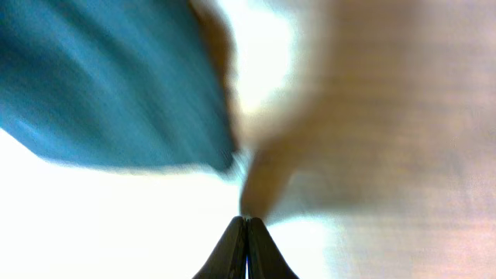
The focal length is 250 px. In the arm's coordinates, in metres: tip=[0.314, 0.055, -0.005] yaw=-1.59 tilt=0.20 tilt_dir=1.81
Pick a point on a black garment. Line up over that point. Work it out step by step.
Black garment: at (112, 101)
Where the gripper would land: (248, 219)
Error right in the image ≈ -0.048 m
Error up in the image ≈ 0.045 m
Image right, in the arm's axes = (cos(yaw), sin(yaw)) = (cos(-1.59), sin(-1.59)) = (-0.019, -1.000)
Image up, in the arm's axes = (-sin(yaw), cos(yaw)) = (1.000, -0.019)
Move = error right × image right + error up × image up = -0.048 × (-0.019, -1.000) + 0.045 × (1.000, -0.019) = (0.046, 0.047) m
Target = tip + move = (0.314, 0.055) + (0.046, 0.047) = (0.360, 0.102) m
Length of the move = √(0.046² + 0.047²) = 0.066 m
Lined up before moving (within 0.02 m)? 0.066 ≥ 0.02, so no
